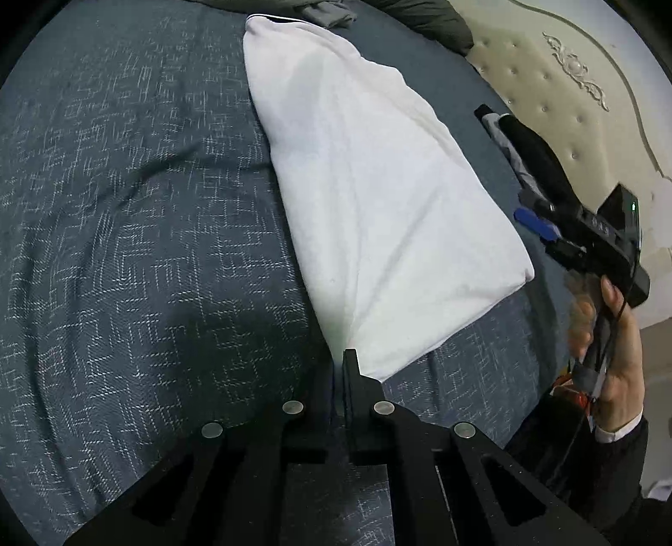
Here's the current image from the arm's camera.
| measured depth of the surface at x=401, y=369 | 14.9 centimeters |
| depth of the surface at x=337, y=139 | 17.1 centimeters |
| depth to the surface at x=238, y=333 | 12.0 centimeters |
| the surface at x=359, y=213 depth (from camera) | 16.6 centimeters |
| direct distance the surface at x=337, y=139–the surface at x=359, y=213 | 6.0 centimeters |
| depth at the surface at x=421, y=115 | 25.9 centimeters |
